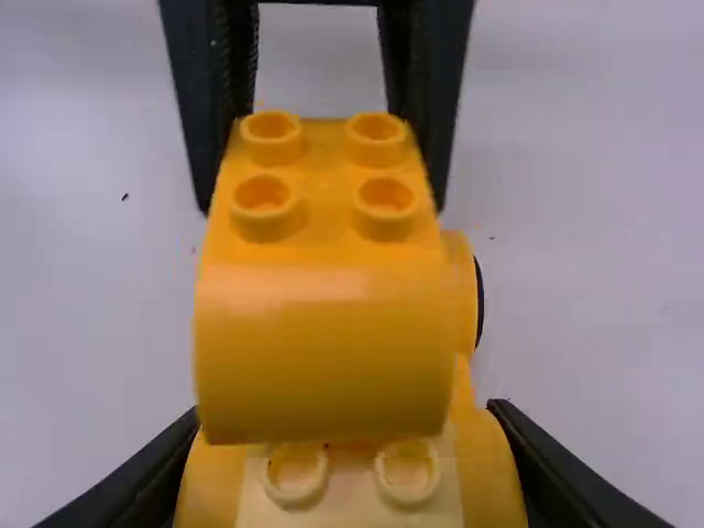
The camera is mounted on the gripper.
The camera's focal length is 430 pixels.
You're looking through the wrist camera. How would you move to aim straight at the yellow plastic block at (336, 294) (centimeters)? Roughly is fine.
0 cm to the left; 5 cm up.
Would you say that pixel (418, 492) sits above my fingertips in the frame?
No.
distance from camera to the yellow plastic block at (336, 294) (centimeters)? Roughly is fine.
5 cm.
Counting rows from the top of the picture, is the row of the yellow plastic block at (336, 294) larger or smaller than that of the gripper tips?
Smaller.
